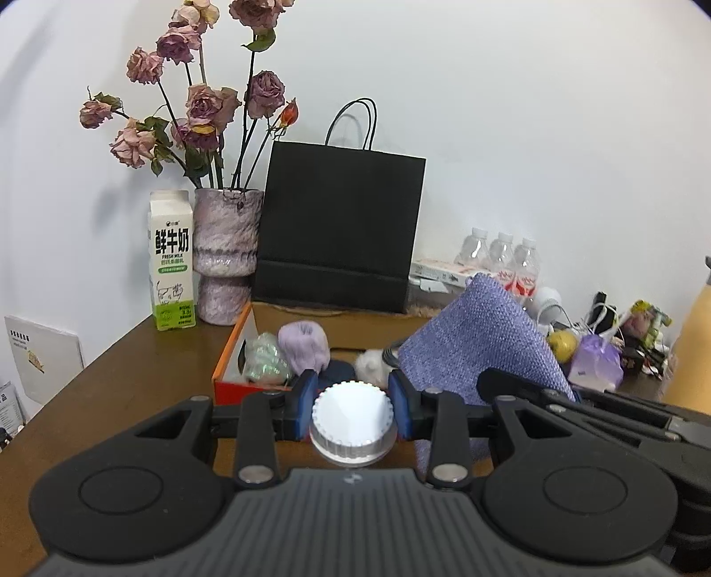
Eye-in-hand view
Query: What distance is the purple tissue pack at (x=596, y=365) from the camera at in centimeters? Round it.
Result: 46 cm
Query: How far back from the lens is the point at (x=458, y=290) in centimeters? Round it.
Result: 55 cm
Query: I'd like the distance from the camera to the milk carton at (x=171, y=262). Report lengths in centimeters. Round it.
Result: 48 cm
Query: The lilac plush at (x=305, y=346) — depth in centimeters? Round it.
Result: 37 cm
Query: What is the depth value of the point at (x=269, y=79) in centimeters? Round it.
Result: 39 cm
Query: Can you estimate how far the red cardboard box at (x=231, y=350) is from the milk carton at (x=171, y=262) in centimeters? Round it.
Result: 24 cm
